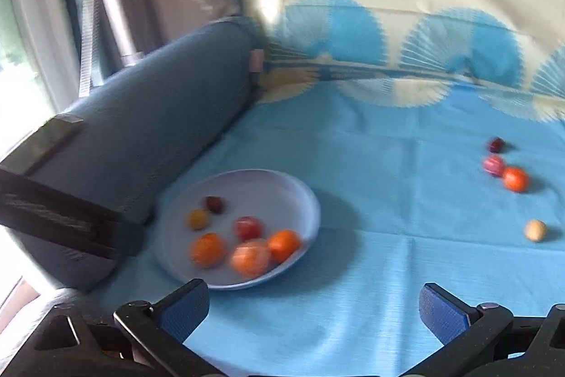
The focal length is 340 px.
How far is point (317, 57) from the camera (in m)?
0.705
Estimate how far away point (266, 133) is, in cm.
60.2
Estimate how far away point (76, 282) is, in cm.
32.7
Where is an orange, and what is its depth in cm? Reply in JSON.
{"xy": [284, 243], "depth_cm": 36.0}
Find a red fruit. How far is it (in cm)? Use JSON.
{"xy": [248, 227], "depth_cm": 39.4}
